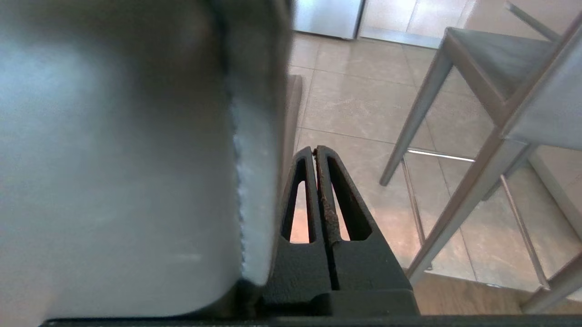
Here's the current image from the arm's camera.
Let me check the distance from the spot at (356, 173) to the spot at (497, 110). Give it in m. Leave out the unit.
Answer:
0.671
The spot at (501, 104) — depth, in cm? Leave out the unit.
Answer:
50.3
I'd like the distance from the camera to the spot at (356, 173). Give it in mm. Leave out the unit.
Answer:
1160
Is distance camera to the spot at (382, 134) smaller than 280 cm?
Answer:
yes
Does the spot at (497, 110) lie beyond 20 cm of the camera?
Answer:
yes
